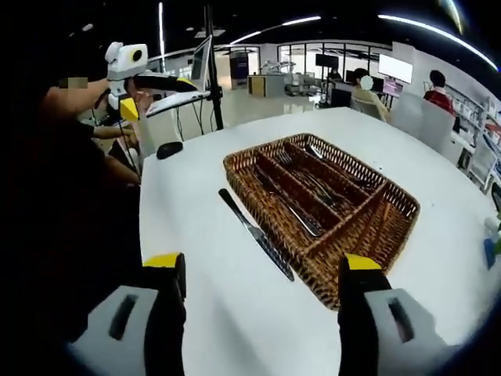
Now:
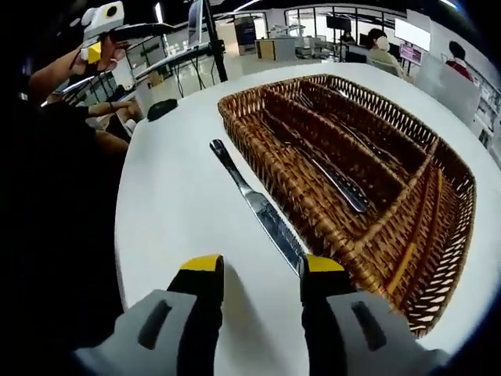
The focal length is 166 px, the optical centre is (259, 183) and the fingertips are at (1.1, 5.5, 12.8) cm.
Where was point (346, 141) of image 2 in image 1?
[307, 193]
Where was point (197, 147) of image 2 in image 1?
[205, 190]
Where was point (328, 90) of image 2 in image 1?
[303, 150]
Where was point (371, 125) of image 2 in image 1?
[331, 177]
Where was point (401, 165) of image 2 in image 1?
[352, 204]
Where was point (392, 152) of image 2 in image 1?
[346, 195]
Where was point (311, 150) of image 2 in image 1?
[286, 198]
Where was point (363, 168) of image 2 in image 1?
[317, 210]
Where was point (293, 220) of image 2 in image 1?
[273, 241]
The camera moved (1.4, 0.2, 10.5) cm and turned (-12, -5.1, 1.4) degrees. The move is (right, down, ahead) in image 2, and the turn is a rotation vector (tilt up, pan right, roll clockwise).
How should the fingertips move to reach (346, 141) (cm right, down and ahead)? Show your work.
Match in image 1: (307, 193)
Lens distortion: too large to triangulate
Depth ≈ 14.6 cm
Right of the camera ≈ 8.7 cm
Down from the camera ≈ -4.2 cm
Offset = (right, down, depth) - fingertips = (8.7, -4.2, 14.6) - (1.1, 5.5, 12.8) = (7.6, -9.7, 1.8) cm
If I closed now, would that point be between the fingertips? no
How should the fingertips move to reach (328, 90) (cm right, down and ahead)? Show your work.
Match in image 1: (303, 150)
Lens distortion: too large to triangulate
Depth ≈ 21.9 cm
Right of the camera ≈ 11.0 cm
Down from the camera ≈ -15.0 cm
Offset = (right, down, depth) - fingertips = (11.0, -15.0, 21.9) - (1.1, 5.5, 12.8) = (9.9, -20.5, 9.1) cm
If I closed now, would that point be between the fingertips? no
